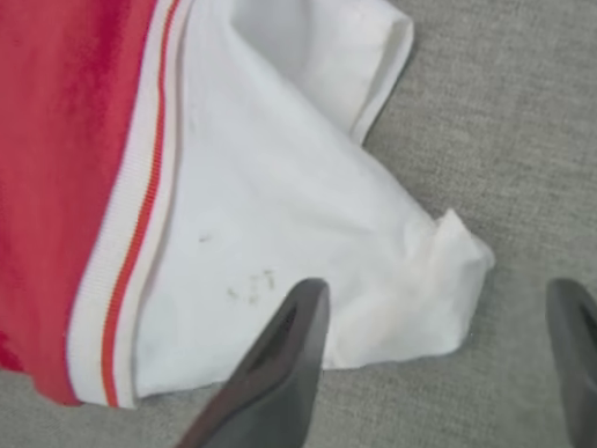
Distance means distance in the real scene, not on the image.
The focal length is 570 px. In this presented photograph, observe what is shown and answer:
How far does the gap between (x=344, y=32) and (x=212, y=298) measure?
7.8 centimetres

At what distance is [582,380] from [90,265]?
0.135 meters

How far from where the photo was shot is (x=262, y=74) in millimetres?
142

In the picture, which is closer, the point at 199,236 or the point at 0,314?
the point at 199,236

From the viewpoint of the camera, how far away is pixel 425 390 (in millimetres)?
140

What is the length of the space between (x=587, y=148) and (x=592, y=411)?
8.1 centimetres

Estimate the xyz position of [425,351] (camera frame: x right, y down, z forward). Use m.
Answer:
(0.030, 0.030, 0.130)

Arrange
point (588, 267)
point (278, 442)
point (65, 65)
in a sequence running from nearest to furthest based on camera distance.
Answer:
point (278, 442)
point (588, 267)
point (65, 65)

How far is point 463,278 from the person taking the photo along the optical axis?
4.87 inches

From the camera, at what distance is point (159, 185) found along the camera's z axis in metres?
0.163

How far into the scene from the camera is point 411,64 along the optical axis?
15.1 centimetres

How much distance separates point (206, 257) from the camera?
15.8cm

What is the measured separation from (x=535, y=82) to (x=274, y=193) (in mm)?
72

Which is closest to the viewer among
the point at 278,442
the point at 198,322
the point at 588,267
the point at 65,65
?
the point at 278,442

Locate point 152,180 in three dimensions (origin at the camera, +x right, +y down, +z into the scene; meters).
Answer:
(-0.038, -0.011, 0.164)

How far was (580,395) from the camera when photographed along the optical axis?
77 millimetres

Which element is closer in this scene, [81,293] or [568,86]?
[568,86]

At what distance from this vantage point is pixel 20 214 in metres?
0.187

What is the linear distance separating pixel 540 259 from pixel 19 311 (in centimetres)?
14.8

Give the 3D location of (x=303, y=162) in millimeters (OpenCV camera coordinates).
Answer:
(2, -15, 139)

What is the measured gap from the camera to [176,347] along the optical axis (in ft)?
0.528

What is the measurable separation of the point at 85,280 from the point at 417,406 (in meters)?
0.097

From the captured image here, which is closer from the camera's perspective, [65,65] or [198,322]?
[198,322]
